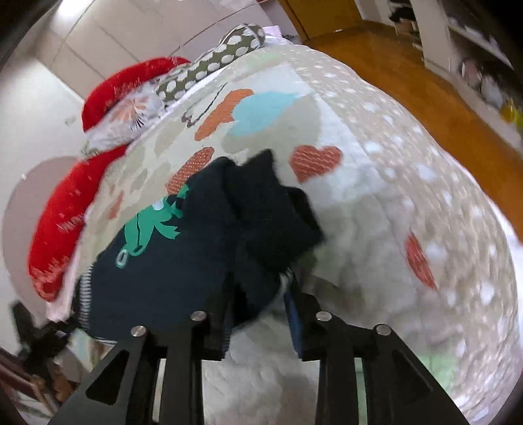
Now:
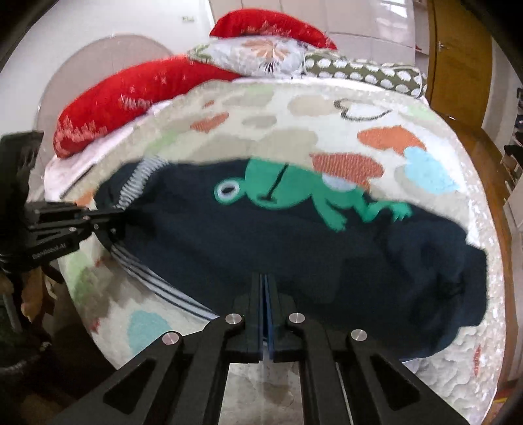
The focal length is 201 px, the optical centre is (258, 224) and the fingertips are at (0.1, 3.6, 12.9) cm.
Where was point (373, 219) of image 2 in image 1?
[183, 214]
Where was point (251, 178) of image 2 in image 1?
[128, 239]
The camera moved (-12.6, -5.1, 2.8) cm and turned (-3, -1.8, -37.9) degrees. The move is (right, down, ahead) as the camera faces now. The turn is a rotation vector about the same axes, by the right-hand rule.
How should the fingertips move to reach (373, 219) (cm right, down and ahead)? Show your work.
Same point in image 1: (183, 214)
Lens distortion: too large to triangulate
Depth by eye ≈ 13.9 cm
Right of the camera ≈ 9.0 cm
Down from the camera ≈ -0.5 cm
Offset = (right, down, depth) - fingertips = (9.0, -0.5, 13.9) - (0.1, 3.6, 12.9) = (8.9, -4.1, 1.0) cm
Would closing now pinch that exact spot? no
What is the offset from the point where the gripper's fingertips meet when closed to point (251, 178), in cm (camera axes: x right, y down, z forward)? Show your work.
Same point in image 1: (128, 239)
Lens distortion: too large to triangulate
Depth by eye ≈ 20.2 cm
Right of the camera ≈ -0.7 cm
Down from the camera ≈ -4.8 cm
Offset = (right, down, depth) - fingertips = (-0.7, -4.8, 20.2) - (0.1, 3.6, 12.9) = (-0.8, -8.4, 7.3) cm
Would closing now pinch that exact spot? no
